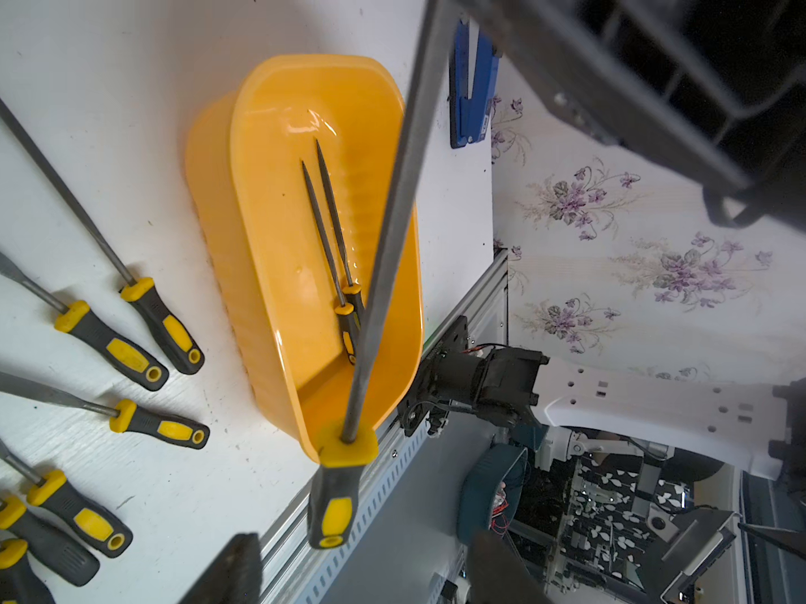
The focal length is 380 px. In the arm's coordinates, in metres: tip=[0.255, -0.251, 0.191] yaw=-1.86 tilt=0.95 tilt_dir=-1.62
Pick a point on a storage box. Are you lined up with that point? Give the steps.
Storage box: pixel (297, 100)
Where the gripper would land if it went straight down: (87, 379)
Error right in the image: about 0.152 m
Error up in the image: about 0.152 m
Image right, in the arm's axes = (cos(yaw), sin(yaw)) = (cos(-1.86), sin(-1.86)) = (-0.285, -0.958)
Image up, in the arm's axes = (-sin(yaw), cos(yaw)) = (0.958, -0.285)
Move = error right * image right + error up * image up = 0.152 * (-0.285, -0.958) + 0.152 * (0.958, -0.285) = (0.102, -0.189) m
Goal = tip + move = (0.255, -0.251) + (0.102, -0.189) = (0.357, -0.440) m
Distance to move = sqrt(0.102^2 + (-0.189)^2) = 0.215 m
Lined up (within 0.02 m)? 0.215 >= 0.02, so no
